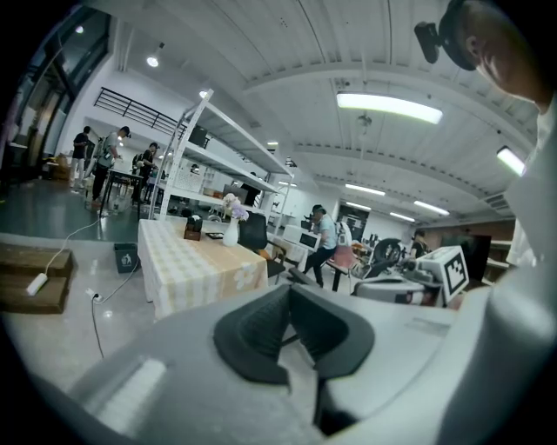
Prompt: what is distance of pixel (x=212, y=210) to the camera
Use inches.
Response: ~165.9 in.

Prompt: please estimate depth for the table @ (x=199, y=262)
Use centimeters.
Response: ~54.7 cm.

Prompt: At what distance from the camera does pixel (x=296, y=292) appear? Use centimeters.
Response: ~9.8 cm.

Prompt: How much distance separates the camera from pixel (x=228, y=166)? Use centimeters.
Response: ~130.4 cm.

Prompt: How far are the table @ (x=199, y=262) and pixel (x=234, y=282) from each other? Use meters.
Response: ~0.205 m.

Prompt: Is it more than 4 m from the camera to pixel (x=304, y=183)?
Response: Yes.

